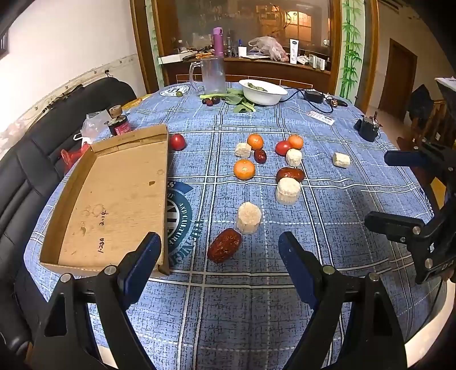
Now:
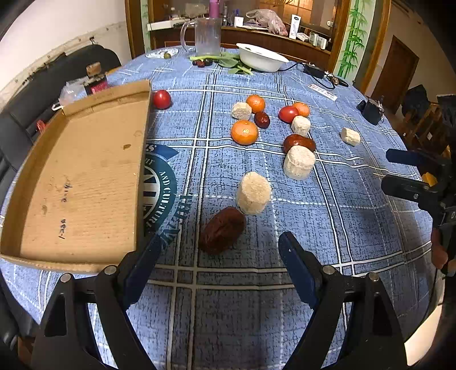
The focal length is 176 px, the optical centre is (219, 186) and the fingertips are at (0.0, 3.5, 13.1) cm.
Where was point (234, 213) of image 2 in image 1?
[233, 233]
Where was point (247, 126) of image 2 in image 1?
[245, 165]
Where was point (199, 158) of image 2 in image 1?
[209, 192]
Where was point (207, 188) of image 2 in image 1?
[215, 215]
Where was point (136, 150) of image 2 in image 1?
[160, 186]
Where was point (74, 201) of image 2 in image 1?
[110, 225]
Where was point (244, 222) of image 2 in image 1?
[241, 239]
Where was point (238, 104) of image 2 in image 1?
[240, 144]
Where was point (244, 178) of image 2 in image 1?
[240, 207]
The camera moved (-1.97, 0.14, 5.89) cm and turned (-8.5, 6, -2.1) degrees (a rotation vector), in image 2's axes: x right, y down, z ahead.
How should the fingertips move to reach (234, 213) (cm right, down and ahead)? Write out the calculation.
Same point in image 1: (233, 233)
Lens distortion: small
Corrected for the turn = (233, 233) rotated by (8.5, -6, 2.1) degrees = (213, 206)
Disparity in x = 213 - 234 = -21 px
Pixels from centre = 213 - 219 = -6 px
Depth = (focal length * move right - pixels from centre * move ahead) / disparity = (176 * (-1.97) - (-6) * 5.89) / (-21) = (-346.72 - (-35.34)) / (-21) = -311.38 / (-21) = 14.8 cm
Right of the camera = (x - centre x) * depth / focal length = (234 - 219) * 14.8 / 176 = 1.3 cm
Down from the camera = (y - centre y) * depth / focal length = (213 - 186) * 14.8 / 176 = 2.3 cm
From the fingertips = (right, down, depth) - fingertips = (1.3, 2.3, 14.8) - (0.0, 3.5, 13.1) = (1.3, -1.2, 1.7) cm
Between the fingers? no
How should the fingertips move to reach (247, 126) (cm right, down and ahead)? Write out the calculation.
Same point in image 1: (245, 165)
Lens distortion: small
Corrected for the turn = (245, 165) rotated by (8.5, -6, 2.1) degrees = (228, 139)
Disparity in x = 228 - 247 = -19 px
Pixels from centre = 228 - 219 = 9 px
Depth = (focal length * move right - pixels from centre * move ahead) / disparity = (176 * (-1.97) - 9 * 5.89) / (-19) = (-346.72 - 53.01) / (-19) = -399.73 / (-19) = 21.0 cm
Right of the camera ~ 3.5 cm
Down from the camera ~ -7.6 cm
From the fingertips = (right, down, depth) - fingertips = (3.5, -7.6, 21.0) - (0.0, 3.5, 13.1) = (3.5, -11.1, 7.9) cm
Between the fingers? no
